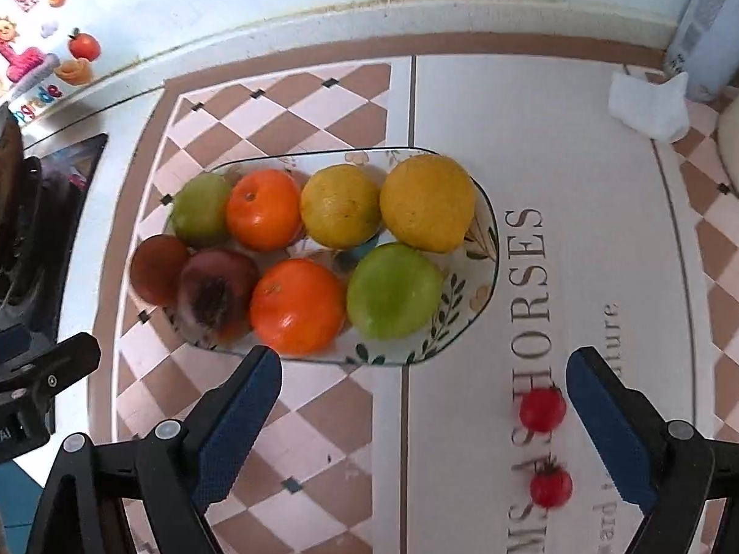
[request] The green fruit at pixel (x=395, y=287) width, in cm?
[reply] 5.2cm
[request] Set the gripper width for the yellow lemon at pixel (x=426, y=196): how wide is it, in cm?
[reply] 5.7cm
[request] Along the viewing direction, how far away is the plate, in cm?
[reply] 25.2cm
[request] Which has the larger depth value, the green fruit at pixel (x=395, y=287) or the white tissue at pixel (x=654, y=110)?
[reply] The white tissue
